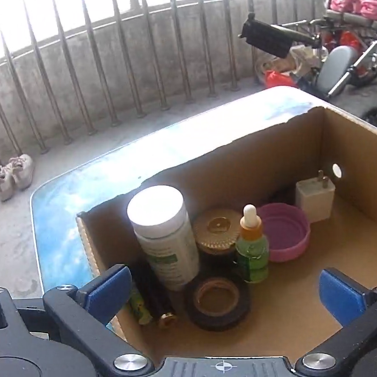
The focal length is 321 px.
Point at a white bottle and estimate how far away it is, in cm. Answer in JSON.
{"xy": [163, 234], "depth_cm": 26.1}
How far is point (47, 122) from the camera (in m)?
1.567
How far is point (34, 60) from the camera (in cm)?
133.8
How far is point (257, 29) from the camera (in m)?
1.081
